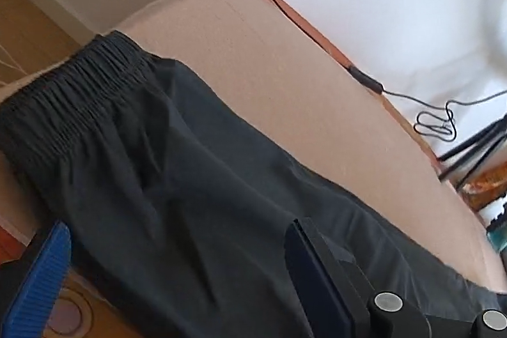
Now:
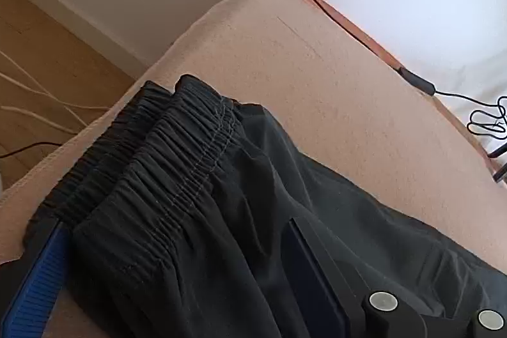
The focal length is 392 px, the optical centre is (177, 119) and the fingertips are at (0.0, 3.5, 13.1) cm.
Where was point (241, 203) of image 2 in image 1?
[138, 128]
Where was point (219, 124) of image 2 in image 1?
[129, 68]
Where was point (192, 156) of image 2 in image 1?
[99, 85]
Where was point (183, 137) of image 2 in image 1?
[94, 71]
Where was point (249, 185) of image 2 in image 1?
[149, 117]
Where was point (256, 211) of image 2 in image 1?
[153, 137]
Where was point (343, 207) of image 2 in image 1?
[256, 156]
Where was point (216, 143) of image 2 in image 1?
[123, 80]
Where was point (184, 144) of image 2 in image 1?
[94, 76]
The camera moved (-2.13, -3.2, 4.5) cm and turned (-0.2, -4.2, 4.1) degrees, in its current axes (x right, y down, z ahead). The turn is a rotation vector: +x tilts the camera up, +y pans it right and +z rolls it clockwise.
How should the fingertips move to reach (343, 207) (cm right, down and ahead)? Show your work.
Same point in image 1: (256, 156)
Lens distortion: too large to triangulate
Depth ≈ 19.9 cm
Right of the camera ≈ 9.2 cm
Down from the camera ≈ 4.8 cm
From the fingertips = (right, down, depth) - fingertips = (9.2, 4.8, 19.9) - (0.0, 3.5, 13.1) = (9.2, 1.3, 6.8) cm
Between the fingers? no
